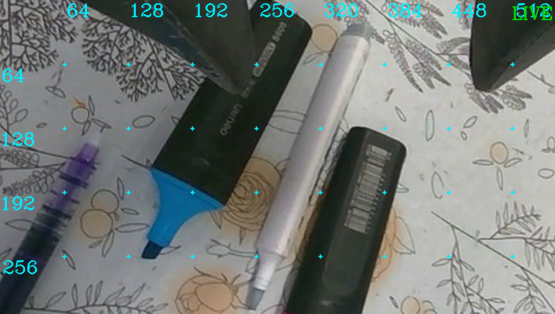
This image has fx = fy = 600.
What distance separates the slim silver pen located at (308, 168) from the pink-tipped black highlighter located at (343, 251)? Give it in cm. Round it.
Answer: 3 cm
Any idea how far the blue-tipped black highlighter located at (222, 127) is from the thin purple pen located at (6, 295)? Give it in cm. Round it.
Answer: 8 cm
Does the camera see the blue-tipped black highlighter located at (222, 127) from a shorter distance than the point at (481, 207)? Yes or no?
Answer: Yes
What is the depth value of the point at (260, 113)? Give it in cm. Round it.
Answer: 21 cm
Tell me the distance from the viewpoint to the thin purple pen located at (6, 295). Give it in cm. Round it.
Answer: 19 cm
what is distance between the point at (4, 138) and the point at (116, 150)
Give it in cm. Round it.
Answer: 3 cm
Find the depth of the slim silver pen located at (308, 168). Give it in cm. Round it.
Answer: 22 cm
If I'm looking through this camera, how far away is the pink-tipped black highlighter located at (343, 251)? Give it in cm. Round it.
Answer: 21 cm
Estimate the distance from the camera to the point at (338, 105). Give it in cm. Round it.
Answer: 22 cm
